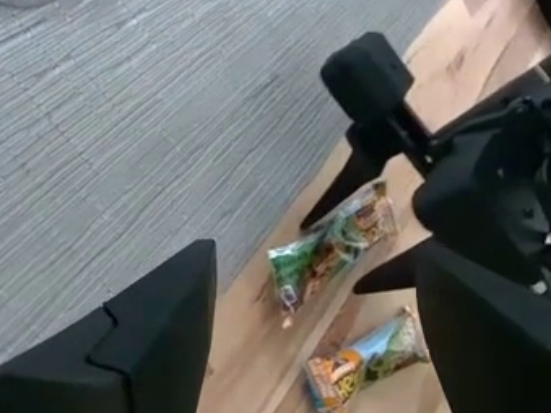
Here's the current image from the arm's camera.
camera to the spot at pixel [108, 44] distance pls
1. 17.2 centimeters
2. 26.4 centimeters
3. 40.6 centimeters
2. 26.4 centimeters
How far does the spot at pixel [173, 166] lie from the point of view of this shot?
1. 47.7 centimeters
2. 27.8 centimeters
2. 27.8 centimeters
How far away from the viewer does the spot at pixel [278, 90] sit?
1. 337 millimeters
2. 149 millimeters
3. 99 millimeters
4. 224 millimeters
1. 337 millimeters
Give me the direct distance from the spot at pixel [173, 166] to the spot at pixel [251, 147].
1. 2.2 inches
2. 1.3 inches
1. 2.2 inches
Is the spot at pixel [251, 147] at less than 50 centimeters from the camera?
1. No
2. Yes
2. Yes
